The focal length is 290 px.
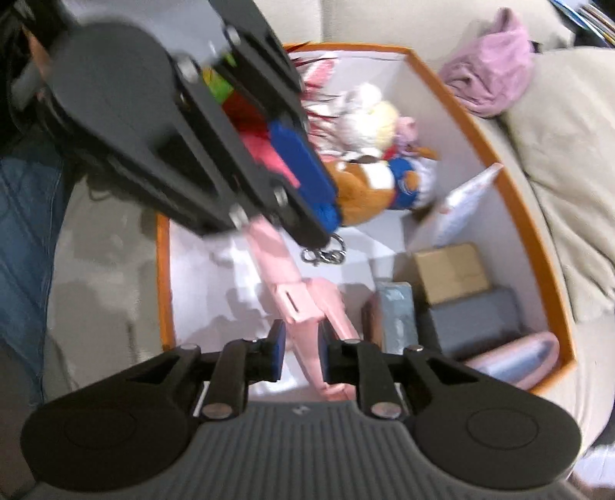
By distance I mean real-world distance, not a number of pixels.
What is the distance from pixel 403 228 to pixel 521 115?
0.846 feet

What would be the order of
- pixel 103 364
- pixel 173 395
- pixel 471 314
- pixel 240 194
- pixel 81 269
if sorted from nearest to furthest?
pixel 173 395 → pixel 240 194 → pixel 471 314 → pixel 103 364 → pixel 81 269

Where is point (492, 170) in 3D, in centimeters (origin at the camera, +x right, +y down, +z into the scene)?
(12.6, -6.1, 15.8)

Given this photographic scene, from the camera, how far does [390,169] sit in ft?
0.713

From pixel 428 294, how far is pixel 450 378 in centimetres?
10.8

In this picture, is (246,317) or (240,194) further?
(246,317)

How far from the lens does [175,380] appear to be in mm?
64

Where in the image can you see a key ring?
[322,254]

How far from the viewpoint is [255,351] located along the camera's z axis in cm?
9.3

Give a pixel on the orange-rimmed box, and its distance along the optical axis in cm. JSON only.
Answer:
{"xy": [453, 100], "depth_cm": 18.3}

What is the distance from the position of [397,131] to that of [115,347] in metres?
0.323

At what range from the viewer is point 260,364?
3.49 inches

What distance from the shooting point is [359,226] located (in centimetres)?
25.3

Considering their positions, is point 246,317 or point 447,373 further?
point 246,317

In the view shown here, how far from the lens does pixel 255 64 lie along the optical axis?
0.111 m

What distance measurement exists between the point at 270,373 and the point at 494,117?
43.5 centimetres

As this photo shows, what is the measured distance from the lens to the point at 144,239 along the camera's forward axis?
0.253 meters

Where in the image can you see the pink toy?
(296, 296)

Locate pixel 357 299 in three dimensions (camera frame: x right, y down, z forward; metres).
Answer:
(0.041, 0.031, 0.228)

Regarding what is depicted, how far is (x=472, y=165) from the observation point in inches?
7.19
